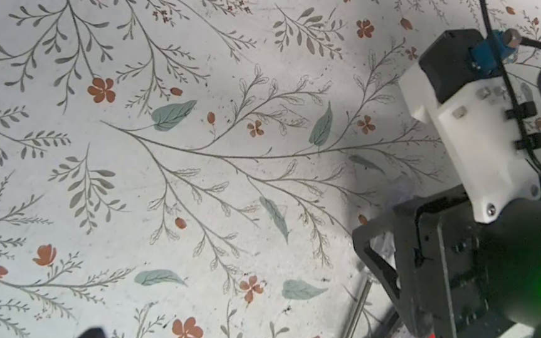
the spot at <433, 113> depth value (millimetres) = 218
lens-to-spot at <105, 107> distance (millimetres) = 308
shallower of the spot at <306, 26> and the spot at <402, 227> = spot at <402, 227>
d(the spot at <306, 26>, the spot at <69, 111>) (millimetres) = 183
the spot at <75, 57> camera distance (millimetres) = 311
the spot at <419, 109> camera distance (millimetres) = 229
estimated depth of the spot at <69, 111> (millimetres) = 305
